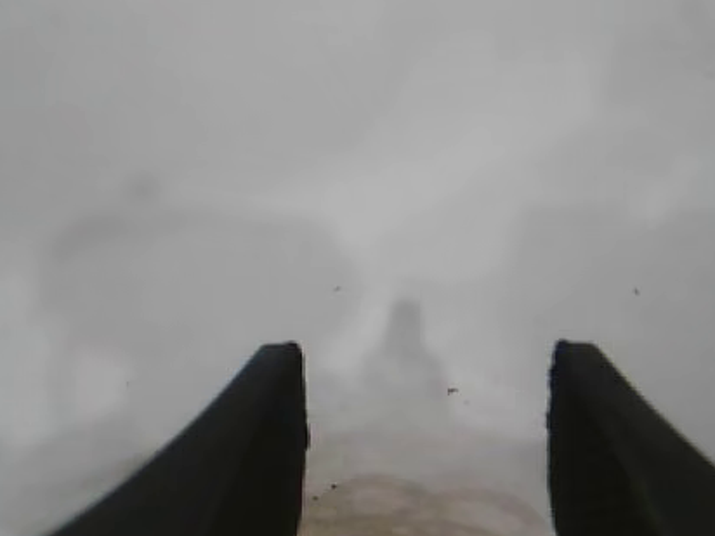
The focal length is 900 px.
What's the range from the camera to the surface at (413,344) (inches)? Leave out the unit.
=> 9.9
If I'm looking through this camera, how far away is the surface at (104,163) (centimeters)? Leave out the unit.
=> 25.4
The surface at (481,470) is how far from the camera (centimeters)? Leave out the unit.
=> 24.9
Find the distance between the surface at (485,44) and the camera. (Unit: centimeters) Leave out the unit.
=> 26.1
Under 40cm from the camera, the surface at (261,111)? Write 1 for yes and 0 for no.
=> 1
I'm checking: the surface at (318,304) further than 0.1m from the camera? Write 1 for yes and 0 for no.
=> 1
